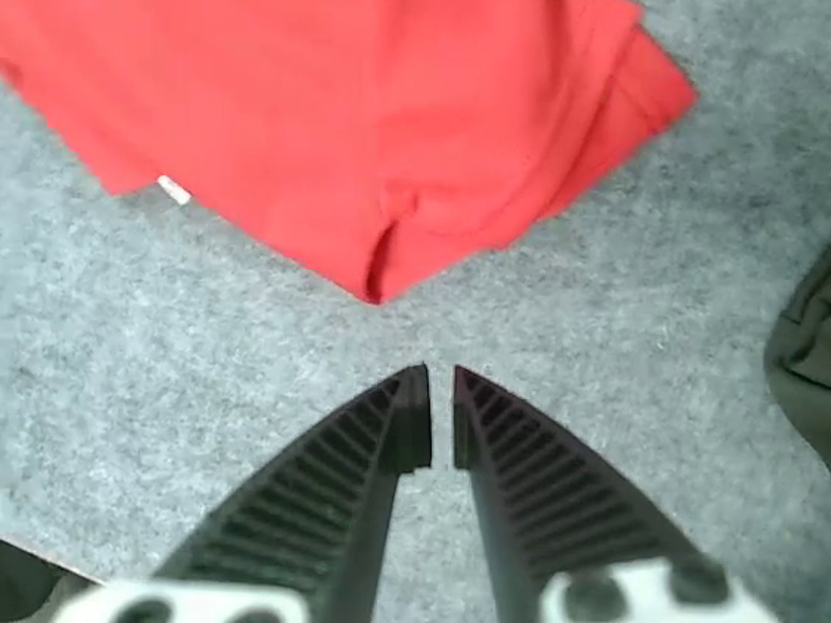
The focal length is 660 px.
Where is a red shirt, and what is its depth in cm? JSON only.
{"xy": [324, 80], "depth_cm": 20.7}
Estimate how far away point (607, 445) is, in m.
0.251
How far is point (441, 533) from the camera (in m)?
0.264
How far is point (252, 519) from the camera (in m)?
0.091
